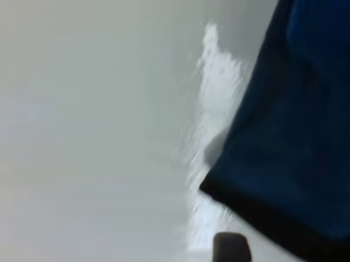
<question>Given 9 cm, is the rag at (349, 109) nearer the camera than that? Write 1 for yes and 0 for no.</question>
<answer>0</answer>
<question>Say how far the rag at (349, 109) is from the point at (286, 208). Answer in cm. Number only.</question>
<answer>4.7</answer>
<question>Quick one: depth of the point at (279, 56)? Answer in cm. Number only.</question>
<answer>19.8</answer>
